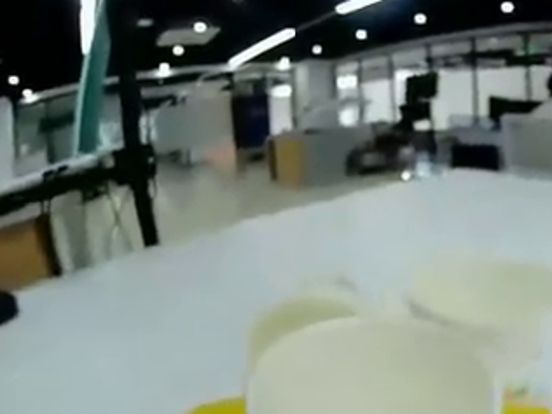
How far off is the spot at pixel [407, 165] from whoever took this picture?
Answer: ~5254 mm
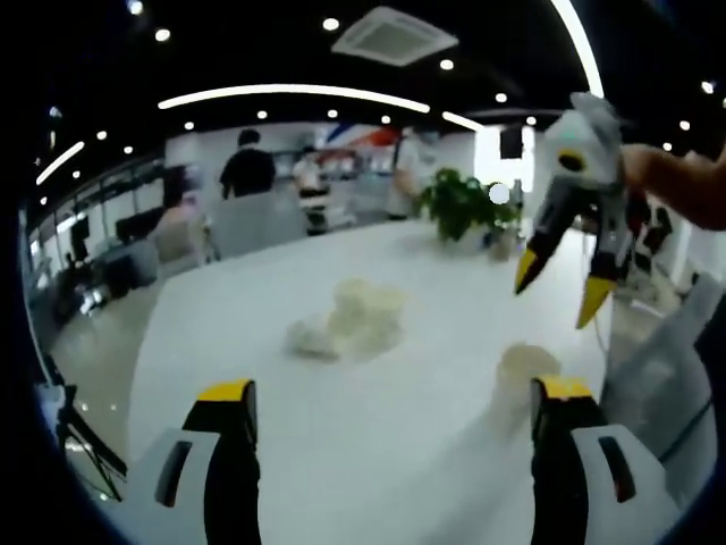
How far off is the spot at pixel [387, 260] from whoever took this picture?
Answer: ~807 mm
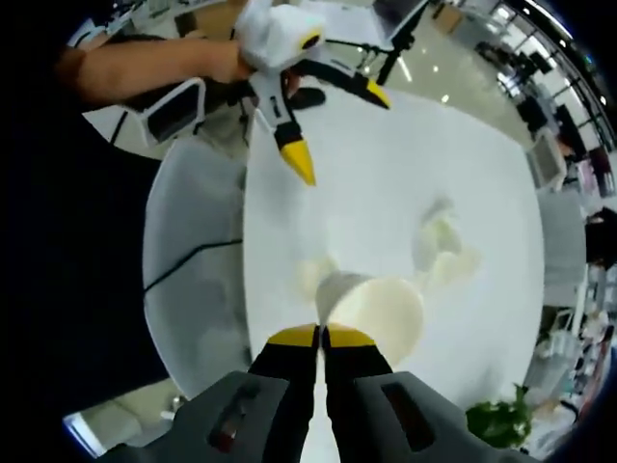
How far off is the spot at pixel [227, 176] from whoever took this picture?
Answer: ~352 mm
